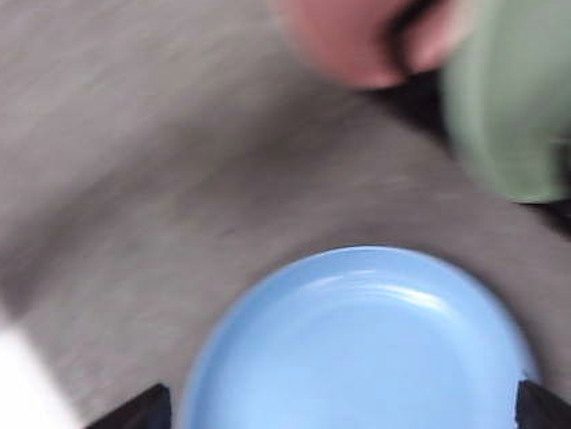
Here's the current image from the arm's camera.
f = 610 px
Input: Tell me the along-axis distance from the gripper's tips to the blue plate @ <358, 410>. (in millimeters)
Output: 193 millimeters.
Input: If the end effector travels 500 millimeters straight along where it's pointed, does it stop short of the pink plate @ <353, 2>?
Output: No.
